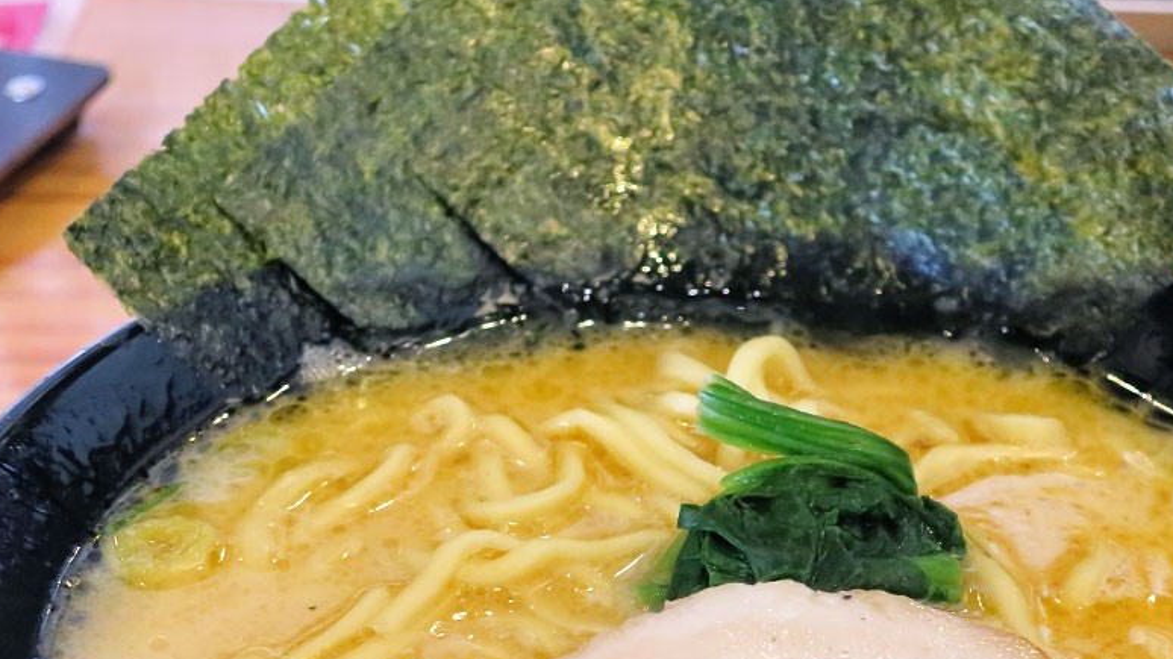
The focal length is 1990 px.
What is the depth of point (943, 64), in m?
0.307
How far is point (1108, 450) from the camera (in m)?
0.299
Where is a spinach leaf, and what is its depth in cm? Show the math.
Position in the image: (810, 512)
Opposite edges: (682, 506), (963, 538)
Span in pixels = sqrt((963 - 682)^2 + (538 - 506)^2) = 283 px
Actual span: about 3.8 cm
Distance from the camera = focal length * actual span / span in pixels = 1990 * 3.8 / 283 = 26.7 cm
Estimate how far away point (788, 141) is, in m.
0.316
